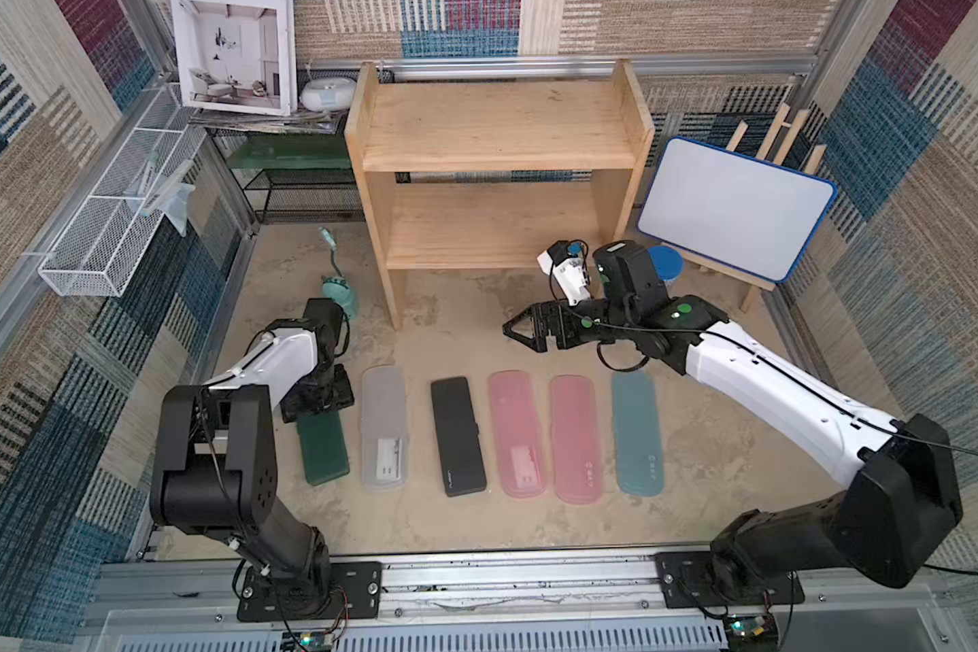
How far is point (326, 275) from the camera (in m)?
0.994
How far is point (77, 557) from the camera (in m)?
0.732
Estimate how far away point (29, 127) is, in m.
0.664
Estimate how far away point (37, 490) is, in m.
0.670
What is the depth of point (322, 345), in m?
0.699
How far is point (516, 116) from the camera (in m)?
0.770
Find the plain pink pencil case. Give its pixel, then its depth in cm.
(575, 423), 91.0 cm
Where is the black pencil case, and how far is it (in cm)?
(460, 449), 86.4 cm
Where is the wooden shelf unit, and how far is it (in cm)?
(450, 174), 119.3 cm
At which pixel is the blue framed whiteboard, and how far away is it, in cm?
(698, 190), 95.0 cm
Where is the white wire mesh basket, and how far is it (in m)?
(98, 255), 0.715 m
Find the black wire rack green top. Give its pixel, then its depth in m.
(288, 179), 1.171 m
